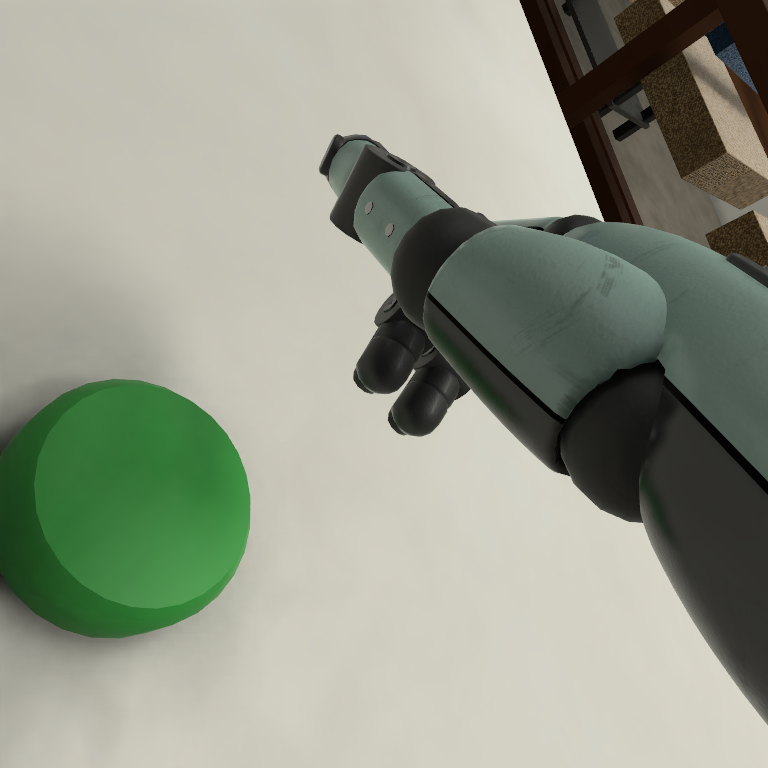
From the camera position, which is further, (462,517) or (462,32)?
(462,32)

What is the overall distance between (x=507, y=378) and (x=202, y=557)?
120mm

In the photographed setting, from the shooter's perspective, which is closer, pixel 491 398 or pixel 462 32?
pixel 491 398

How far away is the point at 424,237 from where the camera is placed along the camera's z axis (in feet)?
0.330

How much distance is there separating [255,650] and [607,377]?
158 mm

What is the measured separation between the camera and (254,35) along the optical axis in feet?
1.013

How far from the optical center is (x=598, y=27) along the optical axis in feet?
8.950

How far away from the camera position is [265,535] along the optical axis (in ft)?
0.720

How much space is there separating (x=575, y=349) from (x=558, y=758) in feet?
0.805

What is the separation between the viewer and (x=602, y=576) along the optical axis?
0.340 meters

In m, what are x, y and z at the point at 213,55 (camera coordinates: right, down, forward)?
(-0.067, -0.130, 0.285)

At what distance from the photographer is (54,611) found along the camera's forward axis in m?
0.163

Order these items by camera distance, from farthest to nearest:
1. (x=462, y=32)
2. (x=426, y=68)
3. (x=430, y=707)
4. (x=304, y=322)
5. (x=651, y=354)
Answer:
(x=462, y=32) → (x=426, y=68) → (x=304, y=322) → (x=430, y=707) → (x=651, y=354)

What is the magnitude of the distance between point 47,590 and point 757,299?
150 millimetres

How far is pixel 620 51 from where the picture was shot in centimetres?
129.5

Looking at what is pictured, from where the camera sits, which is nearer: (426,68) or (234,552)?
(234,552)

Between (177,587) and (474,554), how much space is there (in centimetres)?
14.0

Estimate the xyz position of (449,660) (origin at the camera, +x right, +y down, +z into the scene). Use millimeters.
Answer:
(23, 97, 253)

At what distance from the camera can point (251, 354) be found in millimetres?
242

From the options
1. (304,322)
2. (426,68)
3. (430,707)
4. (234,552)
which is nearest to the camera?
(234,552)

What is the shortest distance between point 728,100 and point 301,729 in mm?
1656

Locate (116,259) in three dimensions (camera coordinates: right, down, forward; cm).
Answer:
(-8.1, -3.8, 21.9)

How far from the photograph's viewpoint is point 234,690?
0.638ft
